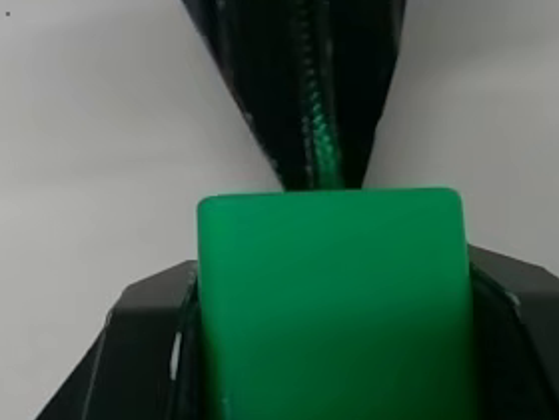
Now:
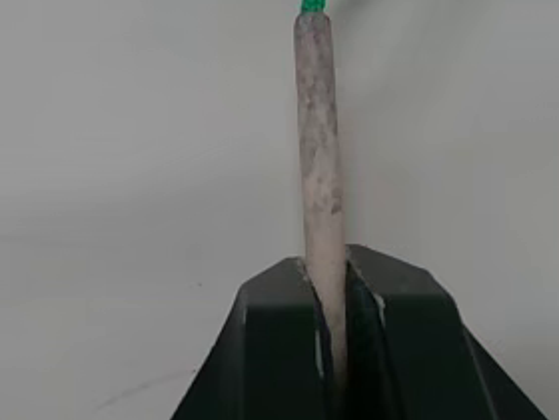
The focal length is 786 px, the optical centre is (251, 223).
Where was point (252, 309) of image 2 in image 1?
on the gripper
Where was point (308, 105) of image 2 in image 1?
hidden
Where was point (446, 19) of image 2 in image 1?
hidden
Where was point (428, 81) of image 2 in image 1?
hidden
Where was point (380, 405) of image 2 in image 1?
on the gripper
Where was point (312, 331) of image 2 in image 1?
on the gripper
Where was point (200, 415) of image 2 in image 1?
on the gripper
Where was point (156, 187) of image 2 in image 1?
out of view
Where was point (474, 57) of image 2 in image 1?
out of view
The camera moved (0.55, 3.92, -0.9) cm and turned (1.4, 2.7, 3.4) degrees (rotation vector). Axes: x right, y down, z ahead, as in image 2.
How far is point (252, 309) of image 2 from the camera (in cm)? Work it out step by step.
Match in image 1: it moves with the camera, so can't triangulate
Depth ~ 7.7 cm
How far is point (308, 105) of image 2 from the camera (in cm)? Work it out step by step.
Match in image 1: hidden, so can't triangulate
Depth ~ 10.2 cm
